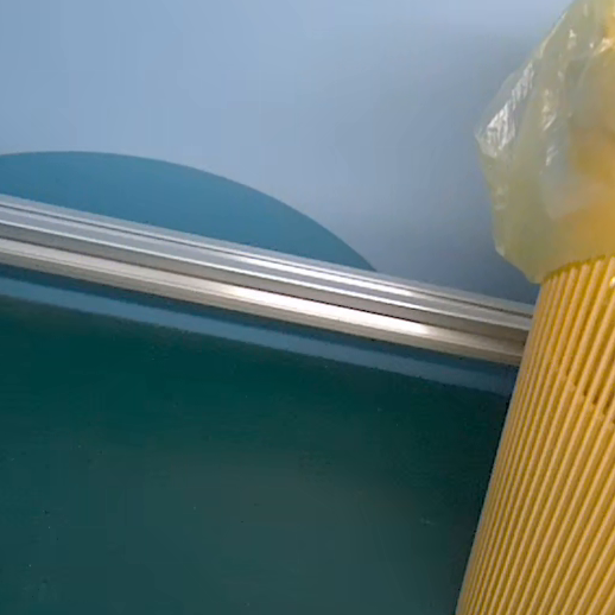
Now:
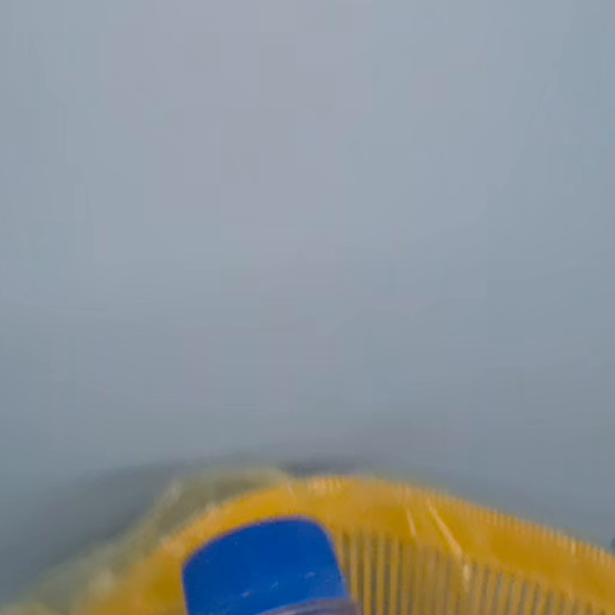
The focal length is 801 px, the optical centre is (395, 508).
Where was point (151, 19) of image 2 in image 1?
out of view
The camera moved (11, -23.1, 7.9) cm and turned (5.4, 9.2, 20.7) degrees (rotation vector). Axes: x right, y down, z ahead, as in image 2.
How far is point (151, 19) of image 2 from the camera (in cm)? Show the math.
Same point in image 1: out of view, so can't triangulate
Depth ≈ 27.2 cm
